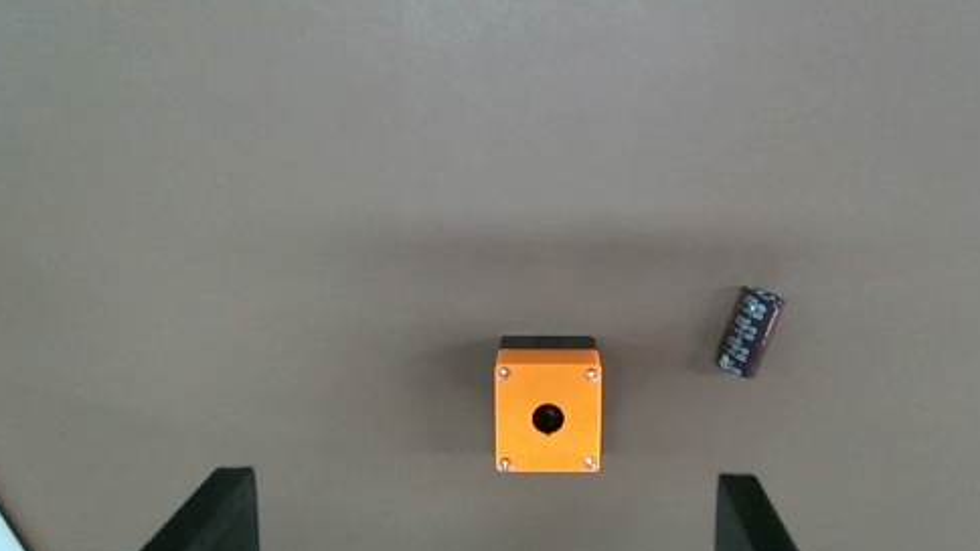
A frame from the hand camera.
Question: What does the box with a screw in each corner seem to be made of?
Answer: It seems to be made of plastic, with metal screws.

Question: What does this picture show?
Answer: An orange and black box with a round hole in its face and a small dark cylinder lie on a plain grey-brown surface, with two dark gripper fingers at the bottom edge.

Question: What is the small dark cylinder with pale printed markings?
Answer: An electrolytic capacitor

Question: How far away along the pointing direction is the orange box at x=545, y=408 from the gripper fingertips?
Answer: 366 mm

